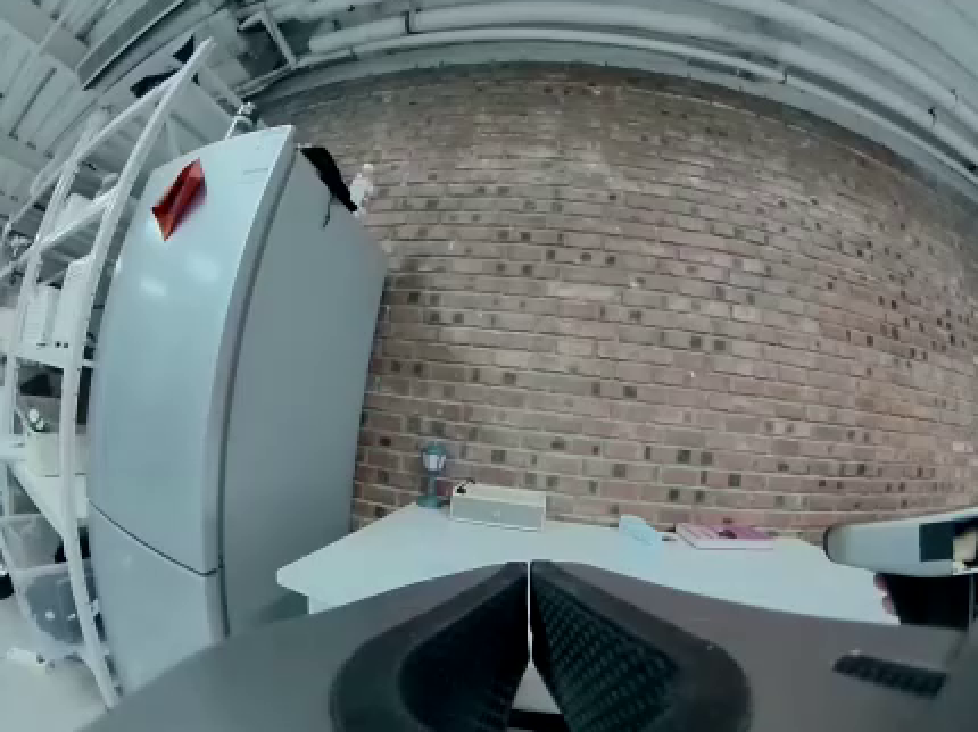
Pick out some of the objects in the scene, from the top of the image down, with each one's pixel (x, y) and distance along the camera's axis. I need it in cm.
1. white rectangular box: [471, 503], 86.2 cm
2. light blue cloth: [635, 528], 86.7 cm

